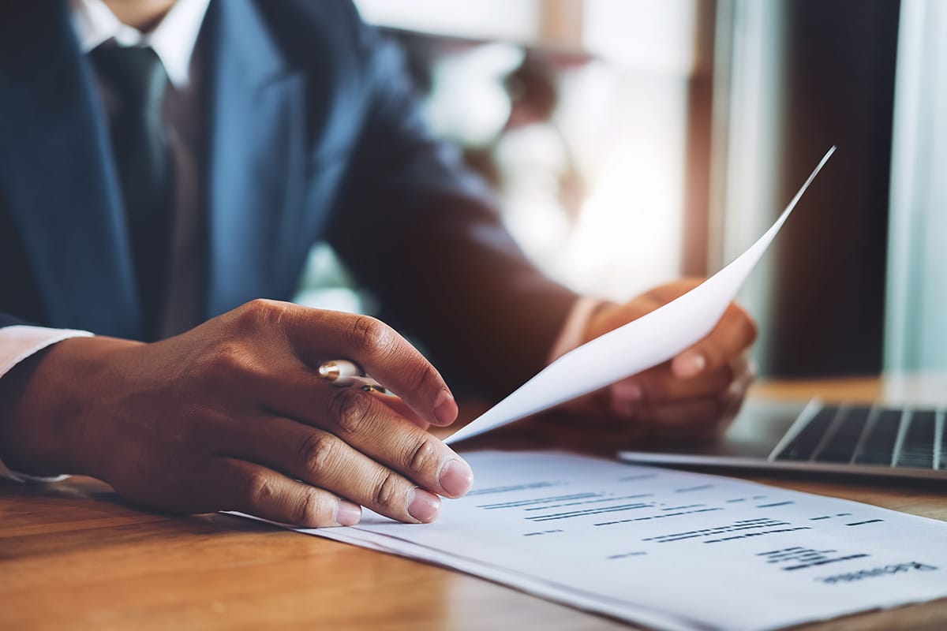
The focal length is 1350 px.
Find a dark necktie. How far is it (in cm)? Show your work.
Position in the image: (143, 166)
Edge pixels: (129, 47), (157, 334)
Span in the image = √((157 - 129)² + (334 - 47)²) = 288 px
True span ≈ 21.6 cm
Distance = focal length · true span / span in the image = 1350 · 21.6 / 288 = 101.3 cm
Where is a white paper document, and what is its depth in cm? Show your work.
Position in the image: (634, 340)
Edge pixels: (447, 442), (833, 152)
Span in the image = √((833 - 447)² + (442 - 152)²) = 483 px
True span ≈ 22.0 cm
Distance = focal length · true span / span in the image = 1350 · 22.0 / 483 = 61.5 cm
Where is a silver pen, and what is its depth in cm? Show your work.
Position in the image: (349, 376)
Edge pixels: (319, 365), (390, 393)
Span in the image = √((390 - 319)² + (393 - 365)²) = 76 px
True span ≈ 3.2 cm
Distance = focal length · true span / span in the image = 1350 · 3.2 / 76 = 56.8 cm
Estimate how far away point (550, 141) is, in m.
1.424
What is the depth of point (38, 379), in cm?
62.8
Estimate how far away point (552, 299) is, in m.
0.969
